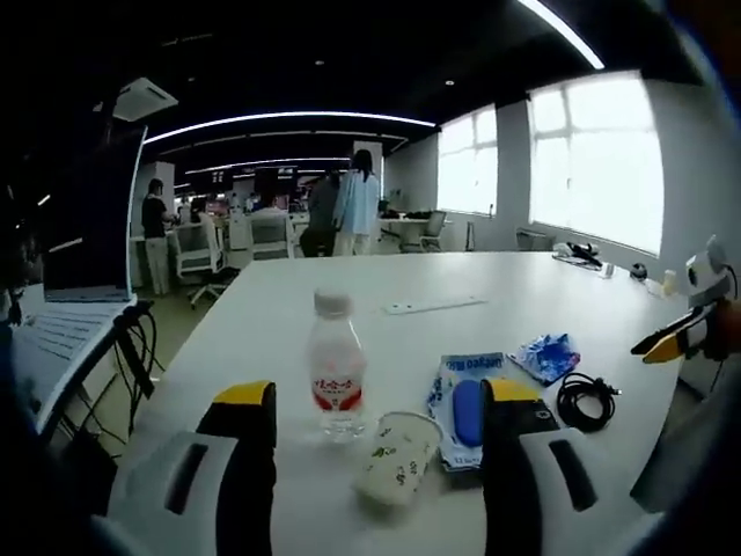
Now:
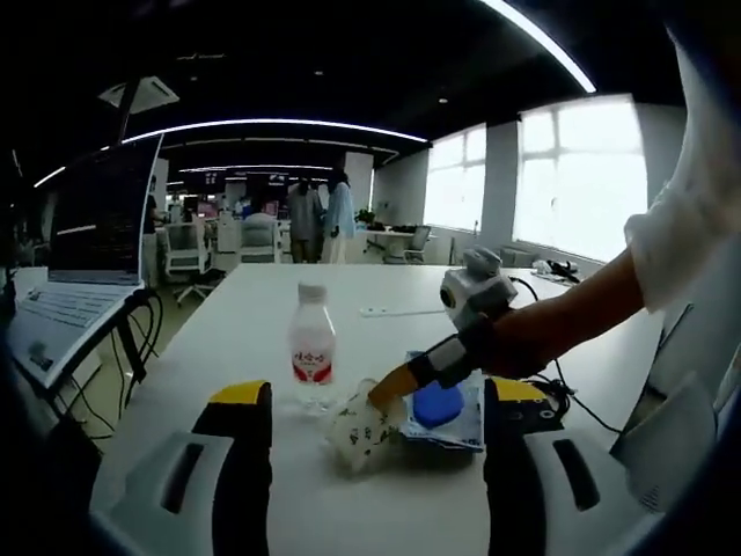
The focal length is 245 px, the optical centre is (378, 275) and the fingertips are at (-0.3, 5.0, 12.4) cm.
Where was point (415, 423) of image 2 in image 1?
[458, 445]
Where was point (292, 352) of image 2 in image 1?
[312, 378]
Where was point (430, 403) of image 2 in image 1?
[471, 419]
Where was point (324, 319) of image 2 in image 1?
[349, 334]
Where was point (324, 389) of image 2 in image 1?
[353, 414]
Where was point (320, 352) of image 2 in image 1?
[346, 378]
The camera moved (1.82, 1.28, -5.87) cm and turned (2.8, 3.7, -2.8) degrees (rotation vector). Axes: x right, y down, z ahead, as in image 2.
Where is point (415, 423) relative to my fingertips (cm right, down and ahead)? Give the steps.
In image 1: (458, 445)
Lens distortion: too large to triangulate
Depth ≈ 26.6 cm
Right of the camera ≈ 4.6 cm
Down from the camera ≈ 18.7 cm
From the fingertips = (right, down, depth) - fingertips = (4.6, 18.7, 26.6) - (-0.3, 5.0, 12.4) = (4.9, 13.7, 14.2) cm
Between the fingers? no
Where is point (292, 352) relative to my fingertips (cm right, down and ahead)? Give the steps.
In image 1: (312, 378)
Lens distortion: small
With the camera's turn undone = (312, 378) rotated by (-2.8, -3.7, 2.8) degrees = (288, 391)
Shift in y = 391 - 352 = 39 px
Pixels from centre = 391 - 275 = 116 px
Depth = (focal length × move down - pixels from centre × move ahead) / shift = (245 × 1.28 - 116 × (-5.87)) / 39 = (313.6 - (-680.92)) / 39 = 994.52 / 39 = 25.5 cm
Right of the camera ≈ -9.7 cm
Down from the camera ≈ 8.7 cm
From the fingertips = (right, down, depth) - fingertips = (-9.7, 8.7, 25.5) - (-0.3, 5.0, 12.4) = (-9.4, 3.7, 13.1) cm
Between the fingers? no
